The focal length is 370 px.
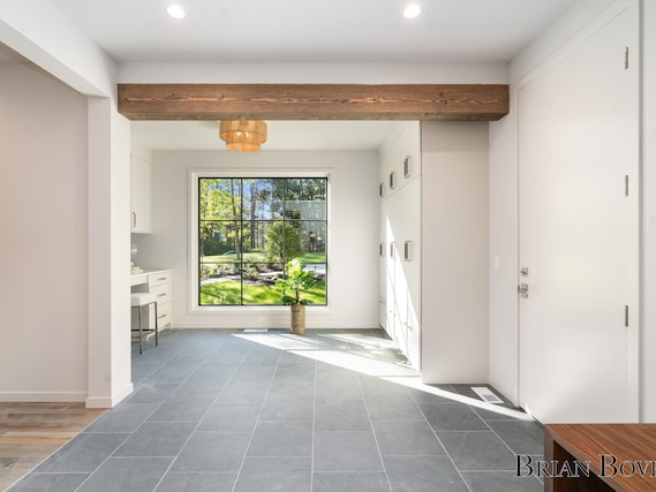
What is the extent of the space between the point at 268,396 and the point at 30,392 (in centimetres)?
197

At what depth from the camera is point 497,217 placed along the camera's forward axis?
3265 mm

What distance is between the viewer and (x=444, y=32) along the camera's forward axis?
8.75ft

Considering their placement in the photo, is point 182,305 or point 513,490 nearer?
point 513,490

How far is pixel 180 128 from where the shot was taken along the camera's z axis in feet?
15.4

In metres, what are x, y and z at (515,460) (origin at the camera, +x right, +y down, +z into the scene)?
(1.13, 1.29, 2.25)

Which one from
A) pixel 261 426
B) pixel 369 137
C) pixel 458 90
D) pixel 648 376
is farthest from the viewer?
pixel 369 137

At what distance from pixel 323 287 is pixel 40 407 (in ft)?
13.1

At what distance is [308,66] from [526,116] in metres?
1.77

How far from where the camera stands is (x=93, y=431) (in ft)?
8.38

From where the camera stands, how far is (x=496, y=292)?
10.8 feet

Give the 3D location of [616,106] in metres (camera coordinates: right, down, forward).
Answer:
(1.52, -0.74, 1.98)

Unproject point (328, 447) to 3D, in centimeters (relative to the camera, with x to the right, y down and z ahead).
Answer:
(0, 129, 236)

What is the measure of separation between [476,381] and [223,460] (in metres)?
2.34

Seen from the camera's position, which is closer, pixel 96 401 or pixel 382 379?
pixel 96 401

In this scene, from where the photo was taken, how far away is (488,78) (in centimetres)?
315

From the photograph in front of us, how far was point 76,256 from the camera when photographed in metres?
2.99

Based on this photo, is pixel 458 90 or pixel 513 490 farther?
pixel 458 90

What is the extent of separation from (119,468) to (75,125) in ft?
8.45

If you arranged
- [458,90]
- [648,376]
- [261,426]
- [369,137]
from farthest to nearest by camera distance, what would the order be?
1. [369,137]
2. [458,90]
3. [261,426]
4. [648,376]

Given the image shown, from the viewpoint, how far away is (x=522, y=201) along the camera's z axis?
287cm

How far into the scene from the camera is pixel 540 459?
2263 mm

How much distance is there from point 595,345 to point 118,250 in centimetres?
342
